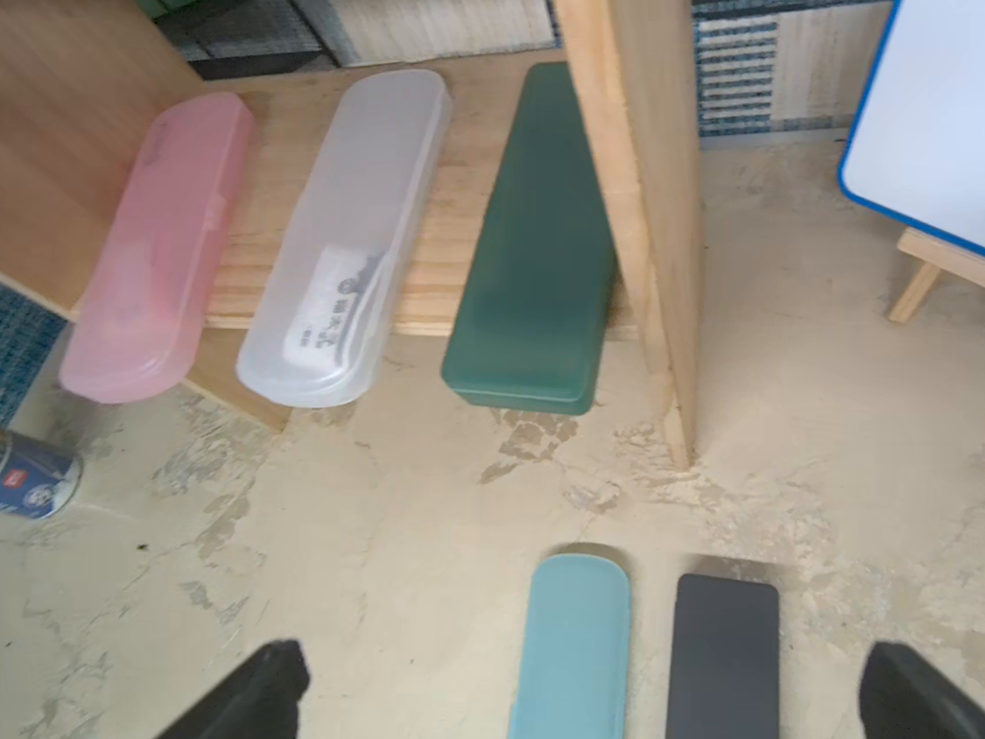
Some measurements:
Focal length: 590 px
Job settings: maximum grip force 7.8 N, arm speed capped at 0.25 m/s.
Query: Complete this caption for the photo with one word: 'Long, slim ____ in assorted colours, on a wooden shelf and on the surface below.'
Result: Cases
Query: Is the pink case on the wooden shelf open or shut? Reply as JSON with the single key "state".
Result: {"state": "shut"}
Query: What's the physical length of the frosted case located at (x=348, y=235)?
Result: Roughly 22.3cm.
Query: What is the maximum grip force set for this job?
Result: The maximum grip force is 7.8 N.
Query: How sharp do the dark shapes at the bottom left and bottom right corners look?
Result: Blurry, out of focus
